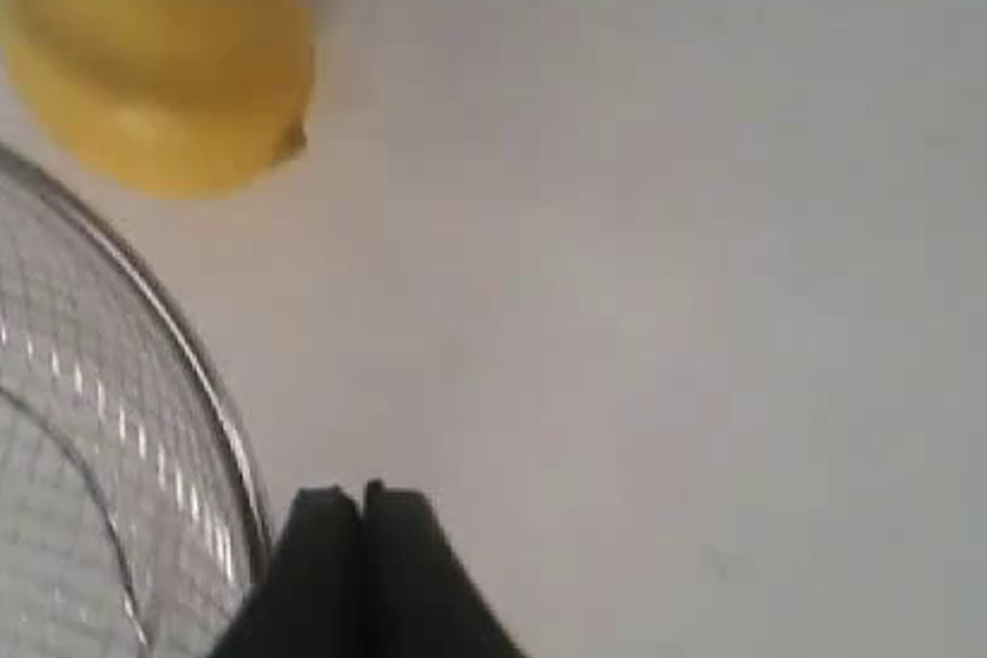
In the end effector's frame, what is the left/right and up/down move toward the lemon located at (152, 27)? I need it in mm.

Left 35 mm / up 38 mm

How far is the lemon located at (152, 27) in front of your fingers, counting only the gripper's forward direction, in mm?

107 mm

